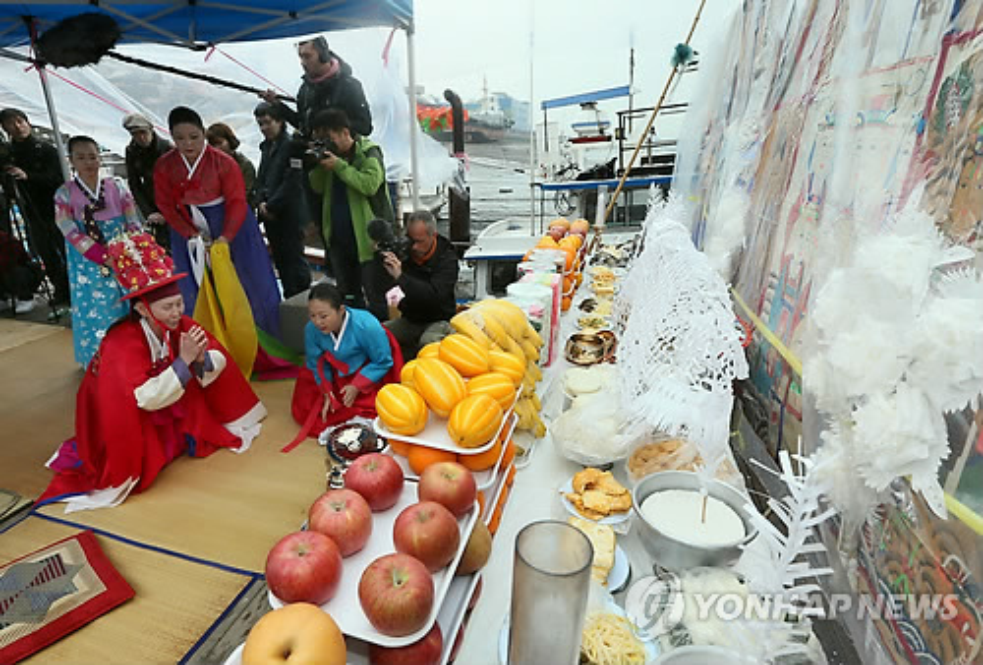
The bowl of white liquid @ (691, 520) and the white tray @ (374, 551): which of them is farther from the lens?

the bowl of white liquid

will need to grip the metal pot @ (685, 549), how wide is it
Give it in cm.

around 22 centimeters

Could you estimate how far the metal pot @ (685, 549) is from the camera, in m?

around 1.08 meters

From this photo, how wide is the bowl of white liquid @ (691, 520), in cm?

around 24 centimeters

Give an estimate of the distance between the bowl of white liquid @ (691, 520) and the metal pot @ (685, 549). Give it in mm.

around 95 millimeters

